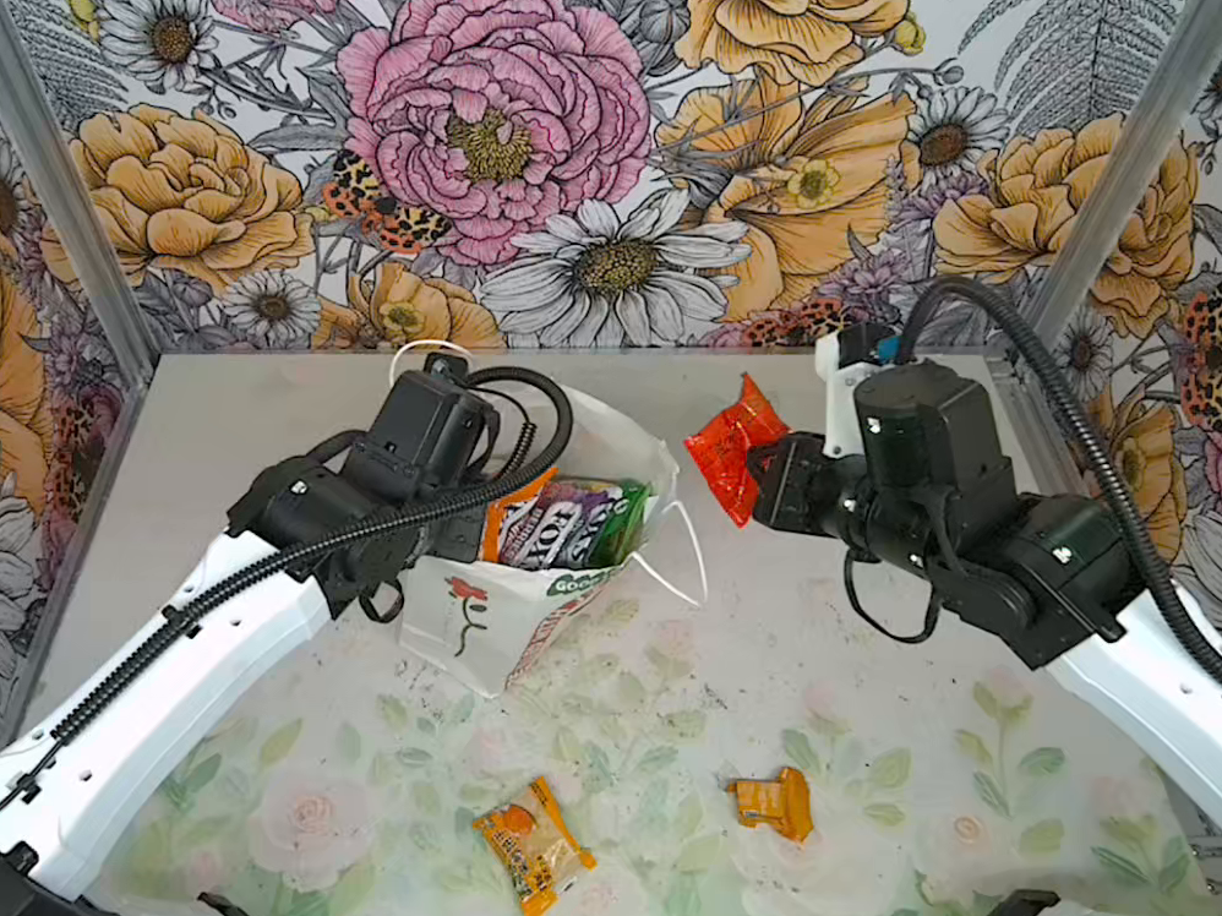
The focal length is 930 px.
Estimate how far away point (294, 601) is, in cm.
48.1
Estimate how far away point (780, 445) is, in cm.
61.7
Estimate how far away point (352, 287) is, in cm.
118.1
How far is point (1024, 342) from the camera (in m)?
0.45
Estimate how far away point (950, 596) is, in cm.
51.0
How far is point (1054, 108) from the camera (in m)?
1.01
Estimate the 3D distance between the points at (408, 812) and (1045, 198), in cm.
98.7
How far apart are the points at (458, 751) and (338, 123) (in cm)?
66.8
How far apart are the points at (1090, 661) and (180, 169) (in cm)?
99.4
